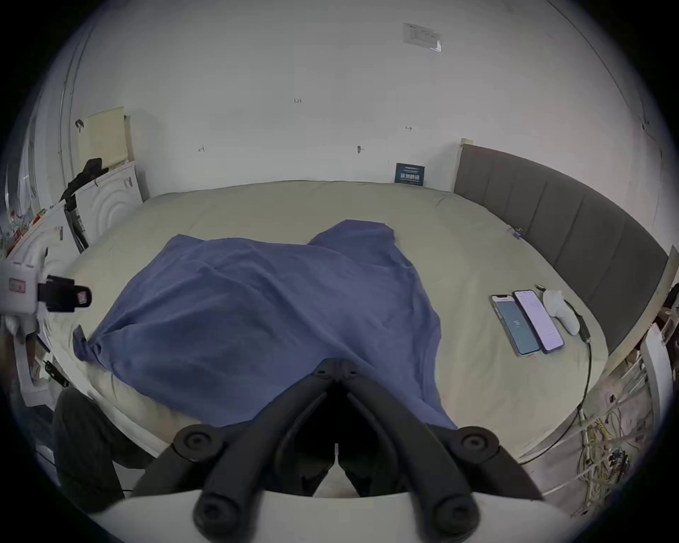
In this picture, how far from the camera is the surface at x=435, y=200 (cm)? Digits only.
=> 78.6
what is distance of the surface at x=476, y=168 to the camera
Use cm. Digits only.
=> 75.4
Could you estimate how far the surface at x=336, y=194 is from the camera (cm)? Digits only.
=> 78.6
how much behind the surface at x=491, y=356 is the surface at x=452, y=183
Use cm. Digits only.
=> 82.3
